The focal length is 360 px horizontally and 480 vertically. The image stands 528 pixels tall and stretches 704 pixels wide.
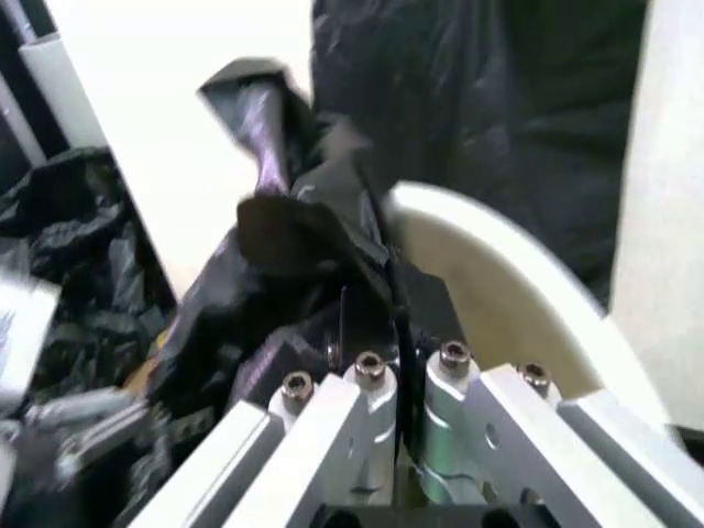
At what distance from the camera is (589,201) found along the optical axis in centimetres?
34.0

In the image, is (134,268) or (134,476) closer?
(134,476)

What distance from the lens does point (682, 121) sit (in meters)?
0.316

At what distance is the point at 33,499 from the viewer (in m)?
0.148

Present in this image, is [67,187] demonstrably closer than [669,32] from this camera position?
No

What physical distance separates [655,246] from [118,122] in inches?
30.72

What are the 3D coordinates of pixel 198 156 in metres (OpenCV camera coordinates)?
(-0.240, -0.131, 0.577)

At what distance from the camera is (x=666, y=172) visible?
33.7cm

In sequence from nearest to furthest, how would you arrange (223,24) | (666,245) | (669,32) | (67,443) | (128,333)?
(67,443) → (669,32) → (666,245) → (223,24) → (128,333)

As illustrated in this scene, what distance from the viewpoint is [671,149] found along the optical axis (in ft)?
1.074

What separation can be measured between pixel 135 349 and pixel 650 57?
865 mm

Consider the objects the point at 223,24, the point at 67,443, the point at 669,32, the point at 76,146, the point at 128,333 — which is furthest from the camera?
the point at 76,146

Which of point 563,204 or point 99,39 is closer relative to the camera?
point 563,204

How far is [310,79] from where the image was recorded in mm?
404

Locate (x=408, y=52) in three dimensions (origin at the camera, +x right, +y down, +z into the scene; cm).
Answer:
(5.7, -14.9, 33.4)

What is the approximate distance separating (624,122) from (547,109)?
0.201ft

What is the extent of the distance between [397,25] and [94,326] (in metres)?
0.731

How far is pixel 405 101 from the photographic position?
351mm

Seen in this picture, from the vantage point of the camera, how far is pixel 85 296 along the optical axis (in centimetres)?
80.6

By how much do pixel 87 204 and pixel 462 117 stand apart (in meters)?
0.947

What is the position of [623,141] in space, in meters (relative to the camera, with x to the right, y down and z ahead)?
(0.241, -0.081, 0.309)

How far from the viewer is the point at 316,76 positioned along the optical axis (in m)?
0.393

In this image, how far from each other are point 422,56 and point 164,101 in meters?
0.421
